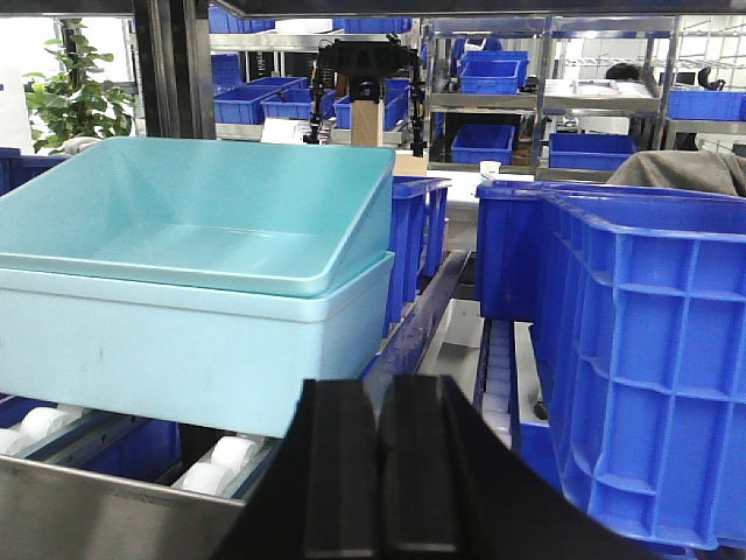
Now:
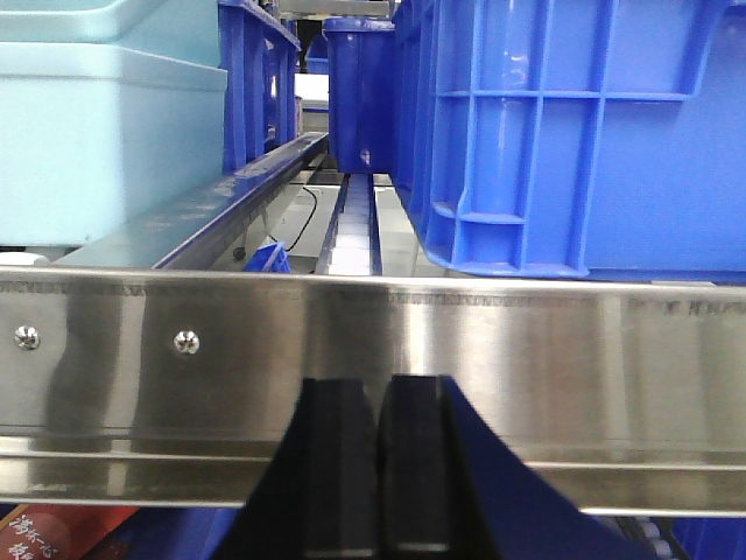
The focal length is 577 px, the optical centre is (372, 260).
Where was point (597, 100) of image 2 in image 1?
[726, 403]
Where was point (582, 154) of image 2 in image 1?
[712, 441]
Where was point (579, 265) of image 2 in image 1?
[708, 537]
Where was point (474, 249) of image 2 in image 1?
[610, 502]
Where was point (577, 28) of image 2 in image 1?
[709, 339]
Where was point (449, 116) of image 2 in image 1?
[589, 384]
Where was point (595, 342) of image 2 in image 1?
out of view
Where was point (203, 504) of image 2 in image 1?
out of view
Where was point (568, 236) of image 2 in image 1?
[697, 508]
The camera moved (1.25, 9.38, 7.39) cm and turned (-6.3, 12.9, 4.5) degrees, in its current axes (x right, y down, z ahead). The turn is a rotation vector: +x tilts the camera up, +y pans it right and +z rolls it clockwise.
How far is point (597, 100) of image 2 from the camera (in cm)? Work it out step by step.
Match in image 1: (726, 403)
Lens distortion: small
Without the rotation = (726, 403) rotated by (6.3, -12.9, -4.5) degrees = (569, 306)
Parallax in y = 306 - 100 = 206 px
Pixels from centre = 306 - 260 = 46 px
Depth = (focal length * move down - pixels from centre * move ahead) / parallax = (577 * 9.38 - 46 * 7.39) / 206 = (5412.26 - 339.94) / 206 = 5072.32 / 206 = 24.6 cm
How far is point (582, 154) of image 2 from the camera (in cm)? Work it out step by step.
Match in image 1: (712, 441)
Lens distortion: small
Without the rotation = (712, 441) rotated by (6.3, -12.9, -4.5) degrees = (558, 340)
Parallax in y = 340 - 154 = 186 px
Pixels from centre = 340 - 260 = 80 px
Depth = (focal length * move down - pixels from centre * move ahead) / parallax = (577 * 9.38 - 80 * 7.39) / 186 = (5412.26 - 591.2) / 186 = 4821.06 / 186 = 25.9 cm
